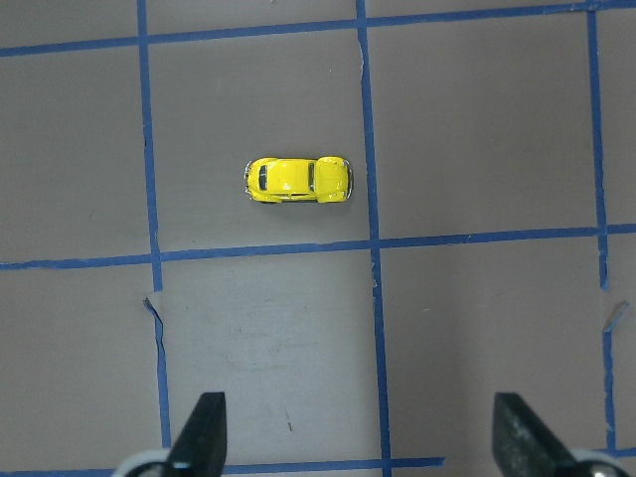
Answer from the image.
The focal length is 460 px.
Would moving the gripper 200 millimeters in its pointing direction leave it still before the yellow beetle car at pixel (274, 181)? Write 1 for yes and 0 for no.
1
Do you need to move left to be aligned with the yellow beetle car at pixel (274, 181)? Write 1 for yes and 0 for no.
1
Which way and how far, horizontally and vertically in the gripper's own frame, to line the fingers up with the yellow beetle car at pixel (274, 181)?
left 60 millimeters and up 84 millimeters
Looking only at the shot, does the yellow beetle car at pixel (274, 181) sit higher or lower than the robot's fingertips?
higher
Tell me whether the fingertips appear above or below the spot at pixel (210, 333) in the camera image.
below
